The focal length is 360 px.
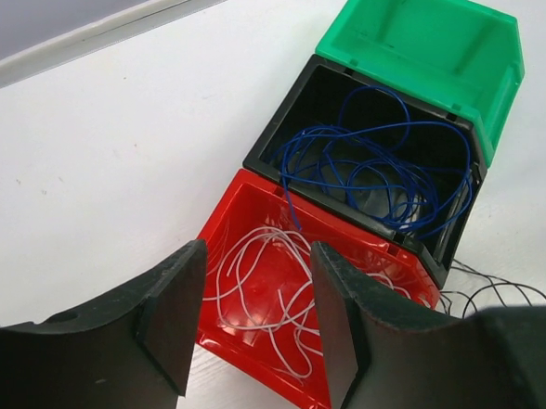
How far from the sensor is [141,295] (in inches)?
3.45

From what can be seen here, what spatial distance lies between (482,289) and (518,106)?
0.204 m

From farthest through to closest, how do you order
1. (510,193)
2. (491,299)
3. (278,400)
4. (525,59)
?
(525,59) > (510,193) > (491,299) > (278,400)

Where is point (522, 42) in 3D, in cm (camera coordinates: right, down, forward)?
(28.2, -18.4, 40.9)

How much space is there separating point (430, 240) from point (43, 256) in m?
0.335

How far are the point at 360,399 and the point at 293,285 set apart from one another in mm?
244

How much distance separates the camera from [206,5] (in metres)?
0.431

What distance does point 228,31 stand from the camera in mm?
413

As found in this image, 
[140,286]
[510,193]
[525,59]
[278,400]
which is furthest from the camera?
[525,59]

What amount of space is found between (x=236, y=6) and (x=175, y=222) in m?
0.270

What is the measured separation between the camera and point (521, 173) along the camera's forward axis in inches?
13.92

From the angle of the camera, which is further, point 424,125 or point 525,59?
point 525,59

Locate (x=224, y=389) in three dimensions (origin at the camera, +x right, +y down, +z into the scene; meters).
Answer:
(-0.039, 0.148, 0.286)

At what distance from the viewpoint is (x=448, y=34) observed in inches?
13.99

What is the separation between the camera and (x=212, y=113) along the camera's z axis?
0.375 m

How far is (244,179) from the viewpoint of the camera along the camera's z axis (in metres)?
0.265

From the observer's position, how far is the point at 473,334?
0.035 meters

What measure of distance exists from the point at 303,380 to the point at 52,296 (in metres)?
0.226

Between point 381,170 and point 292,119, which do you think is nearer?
point 292,119

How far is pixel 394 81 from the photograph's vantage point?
0.293 metres

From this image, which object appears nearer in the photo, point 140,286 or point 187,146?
point 140,286

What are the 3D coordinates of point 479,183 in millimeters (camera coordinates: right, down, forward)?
(178, -18, 312)

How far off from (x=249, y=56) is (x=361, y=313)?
1.248 feet
